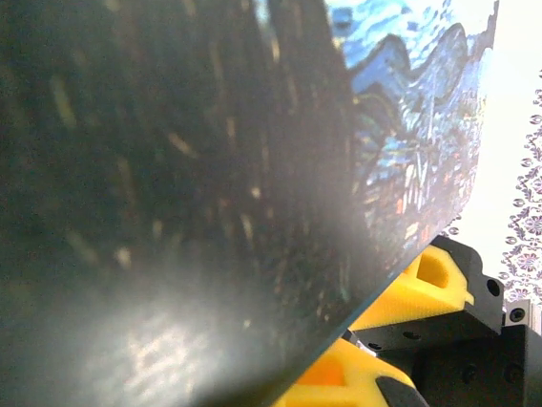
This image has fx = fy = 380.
The vector from the surface at x=511, y=92 to the surface at x=541, y=356 has a length of 50.7 centimetres.
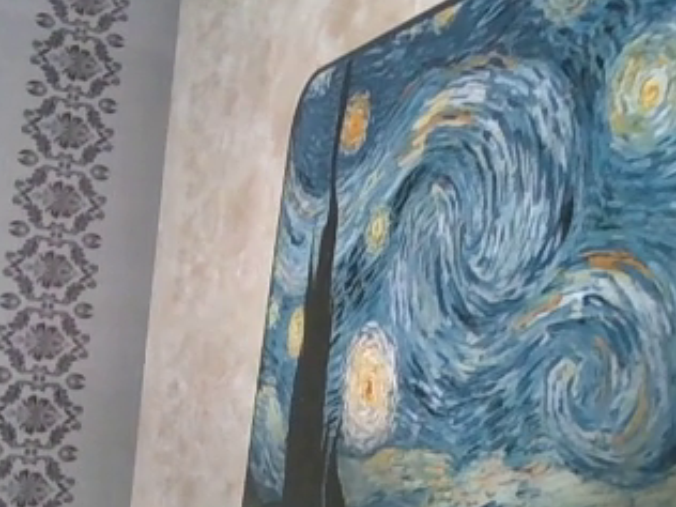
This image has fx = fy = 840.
The vector from the surface at x=257, y=97 to the surface at x=625, y=351 has a length of 43.3 centimetres.
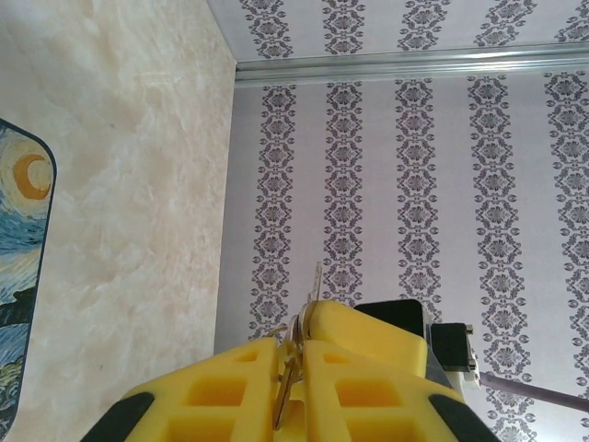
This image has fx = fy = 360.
The vector from the surface at x=241, y=94 to the surface at x=306, y=316 has a length of 73.0 centimetres.
